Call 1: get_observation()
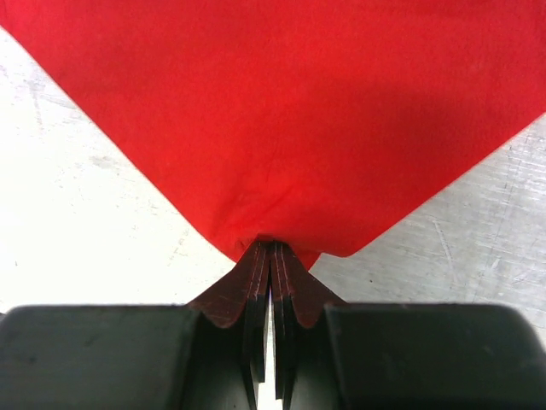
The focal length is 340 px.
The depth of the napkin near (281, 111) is 0.139 metres.
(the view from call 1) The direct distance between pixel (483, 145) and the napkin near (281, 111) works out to 0.078 metres.
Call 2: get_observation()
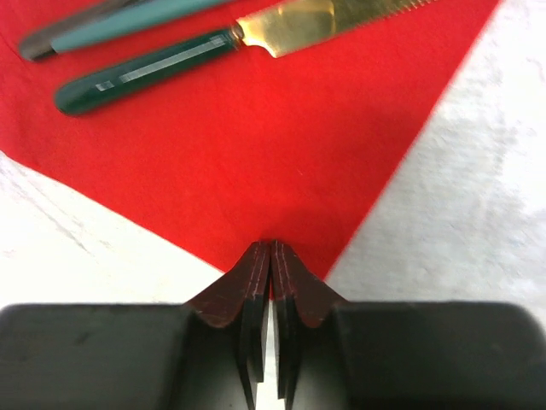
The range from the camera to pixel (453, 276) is 0.144 metres.
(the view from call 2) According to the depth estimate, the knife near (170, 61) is 0.133 metres from the camera.
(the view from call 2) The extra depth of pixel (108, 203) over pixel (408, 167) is 0.024 metres.
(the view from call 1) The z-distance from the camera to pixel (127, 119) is 0.156 metres.
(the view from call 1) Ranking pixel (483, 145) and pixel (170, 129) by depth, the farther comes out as pixel (170, 129).
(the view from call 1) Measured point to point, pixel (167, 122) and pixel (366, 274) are 0.113 metres apart.
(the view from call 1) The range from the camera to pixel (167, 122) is 0.152 metres.
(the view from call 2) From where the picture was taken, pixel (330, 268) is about 0.151 metres away.
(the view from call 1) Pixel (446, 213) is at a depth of 0.133 metres.
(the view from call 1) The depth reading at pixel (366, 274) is 0.149 metres.
